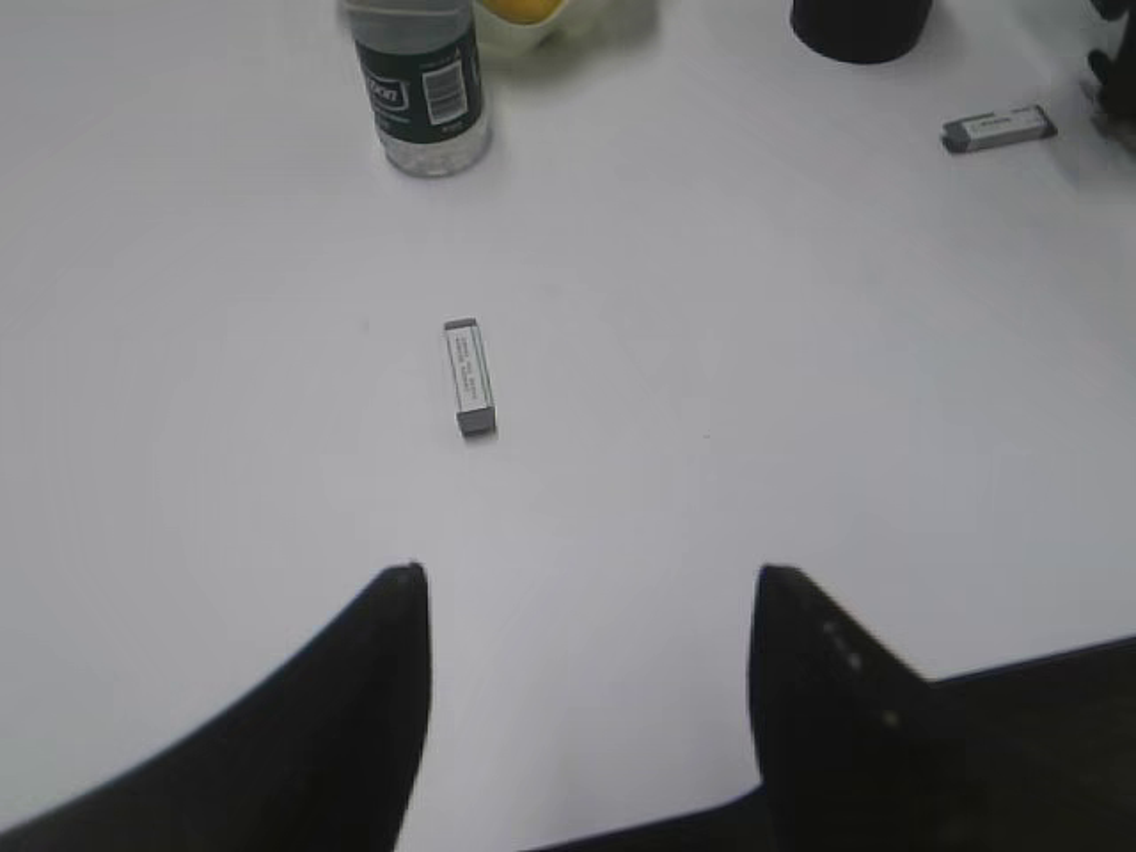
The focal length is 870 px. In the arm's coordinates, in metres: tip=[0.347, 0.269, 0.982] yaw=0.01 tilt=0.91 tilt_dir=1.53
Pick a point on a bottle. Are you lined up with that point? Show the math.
Bottle: at (416, 45)
Where the gripper would land if it went straight down: (539, 811)
Offset right in the image ~ -0.067 m
Offset up in the image ~ 0.300 m
Image right, in the arm's axes = (cos(yaw), sin(yaw)) = (cos(0.01), sin(0.01)) = (1.000, 0.010)
Image up, in the arm's axes = (-sin(yaw), cos(yaw)) = (-0.010, 1.000)
Move = offset right * image right + offset up * image up = -0.067 * (1.000, 0.010) + 0.300 * (-0.010, 1.000) = (-0.070, 0.299) m
New position = tip + move = (0.347, 0.269) + (-0.070, 0.299) = (0.277, 0.568) m
Length of the move = sqrt((-0.070)**2 + 0.299**2) = 0.307 m
Lined up (within 0.02 m)? 0.307 >= 0.02, so no
